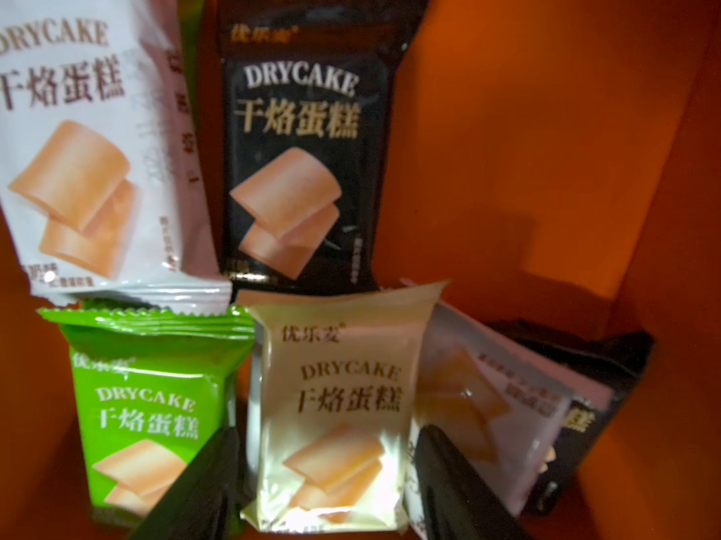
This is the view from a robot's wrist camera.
Taken left-right from the claw, the pale yellow packet at pixel x=341, y=379 is located 0.5 cm right.
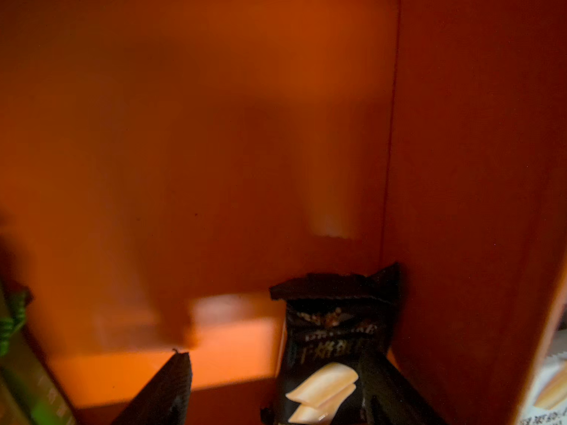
Taken left-right from the claw, the black cookie packet at pixel x=324, y=349 is located 1.7 cm right.
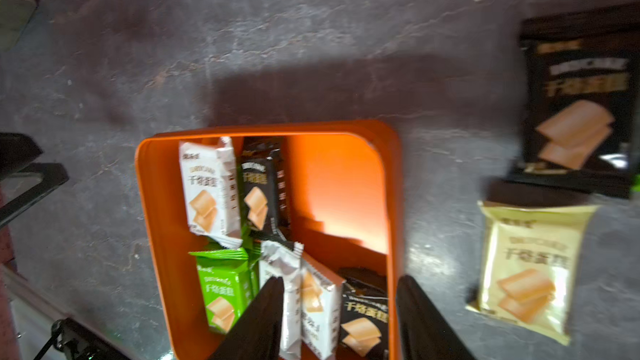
Taken left-right from the claw, the loose black pkt at pixel x=583, y=99 is located 12.1 cm right.
